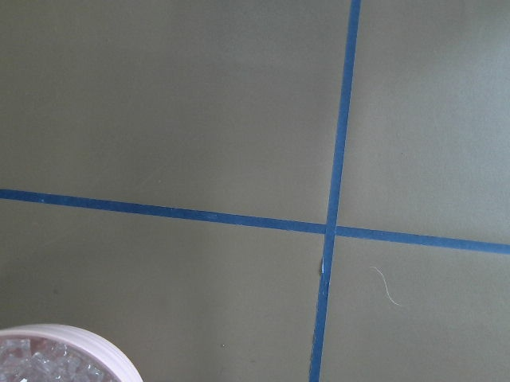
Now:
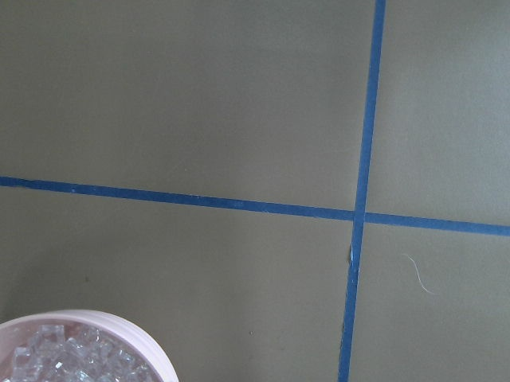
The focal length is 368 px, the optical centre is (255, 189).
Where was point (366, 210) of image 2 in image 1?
[337, 223]
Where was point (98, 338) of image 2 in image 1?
[66, 353]
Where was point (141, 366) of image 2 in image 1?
[110, 380]
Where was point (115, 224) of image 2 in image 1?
[85, 236]
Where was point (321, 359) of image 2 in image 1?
[292, 370]
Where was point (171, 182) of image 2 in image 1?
[145, 194]
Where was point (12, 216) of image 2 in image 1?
out of view
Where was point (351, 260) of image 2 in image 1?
[321, 273]
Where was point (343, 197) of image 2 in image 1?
[315, 211]
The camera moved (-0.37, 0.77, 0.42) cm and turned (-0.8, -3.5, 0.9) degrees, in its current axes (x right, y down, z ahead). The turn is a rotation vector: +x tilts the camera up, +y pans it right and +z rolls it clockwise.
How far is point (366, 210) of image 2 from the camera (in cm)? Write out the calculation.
Match in image 1: (337, 223)
Lens distortion: small
With the camera's turn undone = (337, 223) rotated by (0.8, 3.5, -0.9) degrees = (361, 217)
Disparity in y = 217 - 210 = 7 px, too small to triangulate
Estimated depth ≈ 36.8 cm
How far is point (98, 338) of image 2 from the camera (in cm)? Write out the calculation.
Match in image 1: (66, 353)
Lens distortion: small
With the camera's turn undone = (66, 353) rotated by (0.8, 3.5, -0.9) degrees = (97, 345)
Disparity in y = 345 - 338 = 7 px, too small to triangulate
Estimated depth ≈ 33.1 cm
